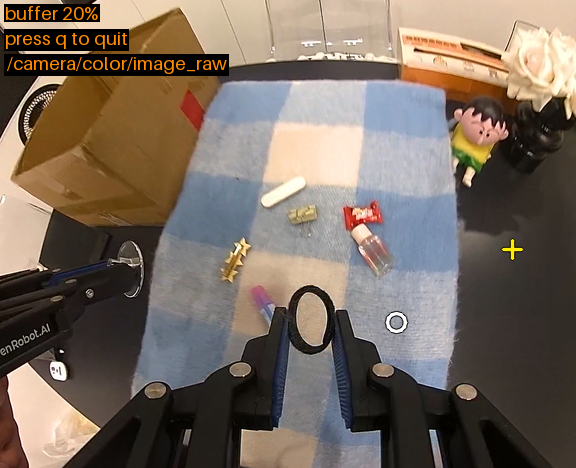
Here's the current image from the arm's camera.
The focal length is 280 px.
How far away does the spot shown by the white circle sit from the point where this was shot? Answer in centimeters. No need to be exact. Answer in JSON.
{"answer_cm": 28}

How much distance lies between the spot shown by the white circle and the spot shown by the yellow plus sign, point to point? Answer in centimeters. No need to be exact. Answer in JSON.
{"answer_cm": 21}

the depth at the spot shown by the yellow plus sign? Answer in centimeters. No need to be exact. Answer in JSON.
{"answer_cm": 29}

